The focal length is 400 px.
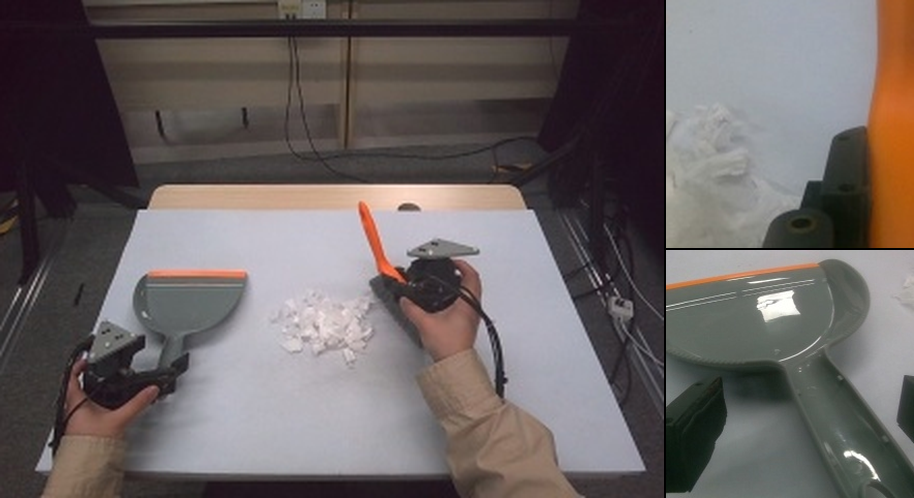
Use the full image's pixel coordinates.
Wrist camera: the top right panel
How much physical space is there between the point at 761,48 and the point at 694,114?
0.214 ft

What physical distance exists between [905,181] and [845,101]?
0.15m

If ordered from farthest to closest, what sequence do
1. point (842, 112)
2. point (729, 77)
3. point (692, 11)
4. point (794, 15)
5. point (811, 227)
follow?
point (692, 11) → point (794, 15) → point (729, 77) → point (842, 112) → point (811, 227)

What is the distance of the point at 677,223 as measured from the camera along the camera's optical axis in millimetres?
198

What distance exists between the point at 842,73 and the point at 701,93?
0.284 feet

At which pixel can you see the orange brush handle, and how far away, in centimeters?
(907, 192), 8.4 centimeters

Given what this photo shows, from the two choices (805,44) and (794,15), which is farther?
(794,15)

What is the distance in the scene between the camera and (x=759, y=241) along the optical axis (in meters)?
0.18

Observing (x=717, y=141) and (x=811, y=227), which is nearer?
(x=811, y=227)

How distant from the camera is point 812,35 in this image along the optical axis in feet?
0.91

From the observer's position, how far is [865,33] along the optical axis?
26.6cm

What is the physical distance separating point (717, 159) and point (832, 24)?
0.13 m

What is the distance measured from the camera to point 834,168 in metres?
0.09

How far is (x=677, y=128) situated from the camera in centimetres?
24.2

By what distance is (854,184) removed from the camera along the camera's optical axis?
0.08m

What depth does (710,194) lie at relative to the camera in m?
0.21

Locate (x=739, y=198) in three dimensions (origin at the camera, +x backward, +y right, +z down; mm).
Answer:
(-202, -23, 36)

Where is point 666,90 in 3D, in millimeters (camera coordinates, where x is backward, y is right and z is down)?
(-267, -74, -21)
